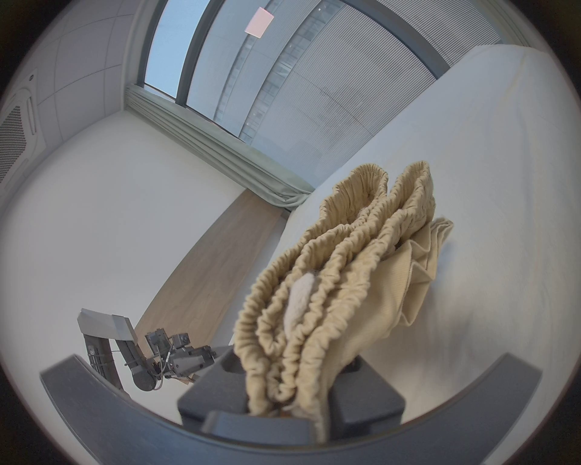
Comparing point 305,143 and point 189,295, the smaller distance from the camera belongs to point 189,295.
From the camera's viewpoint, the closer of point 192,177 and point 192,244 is point 192,244.
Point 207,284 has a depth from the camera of 0.86 metres.
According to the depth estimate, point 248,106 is 0.97 metres from the camera.
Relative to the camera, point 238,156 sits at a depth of 1.15 metres.
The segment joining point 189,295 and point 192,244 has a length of 0.33 metres.
